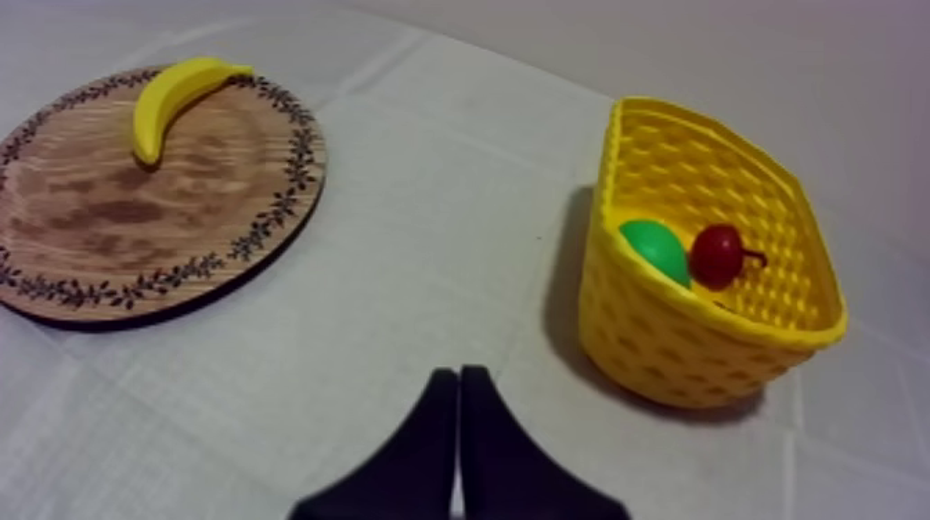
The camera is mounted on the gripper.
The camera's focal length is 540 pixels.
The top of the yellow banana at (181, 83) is 0.036 m above the table.
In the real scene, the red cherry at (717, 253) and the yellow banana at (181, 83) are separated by 0.469 m, point to point.
